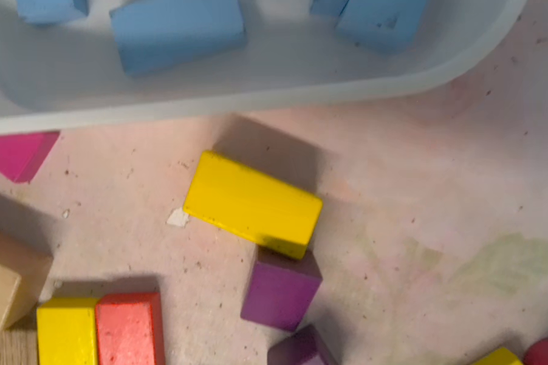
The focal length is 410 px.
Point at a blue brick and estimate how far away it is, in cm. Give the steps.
Location: (180, 25)
Edges: (117, 44), (239, 7)
Apparent size = sqrt((239 - 117)^2 + (44 - 7)^2) = 127 px
Real size: about 5.9 cm
Depth = focal length * real size / apparent size = 410 * 5.9 / 127 = 19.0 cm
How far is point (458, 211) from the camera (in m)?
0.205
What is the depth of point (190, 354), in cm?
21.7
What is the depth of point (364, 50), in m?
0.200
